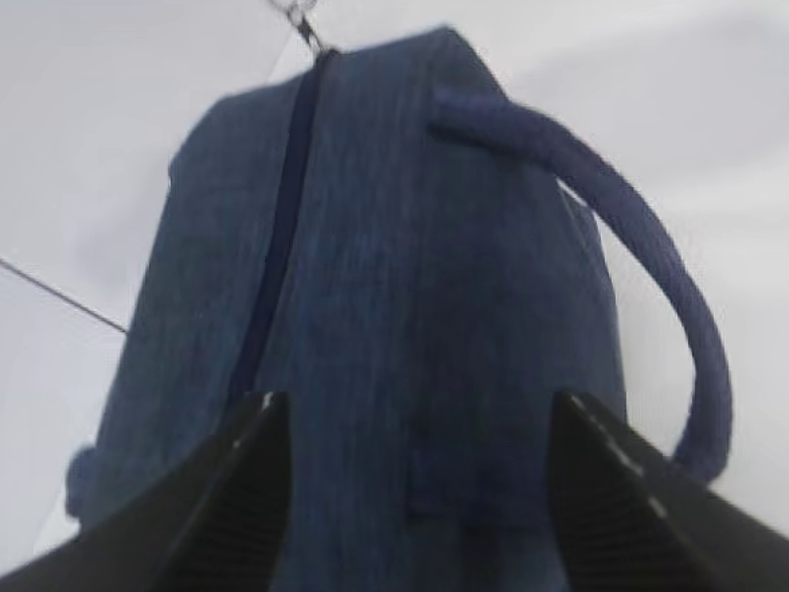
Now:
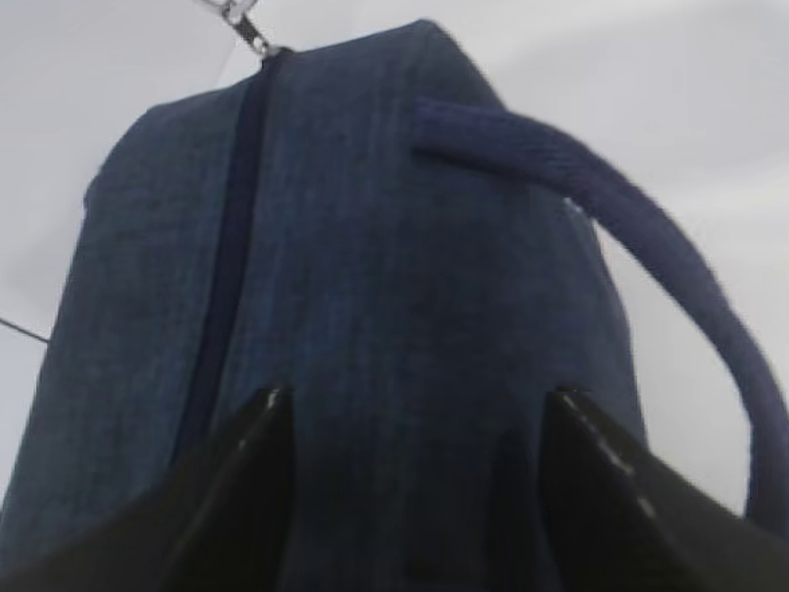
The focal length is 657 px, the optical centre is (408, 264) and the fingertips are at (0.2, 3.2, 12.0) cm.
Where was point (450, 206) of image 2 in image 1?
[457, 181]
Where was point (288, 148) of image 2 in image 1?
[332, 129]
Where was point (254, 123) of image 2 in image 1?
[307, 108]
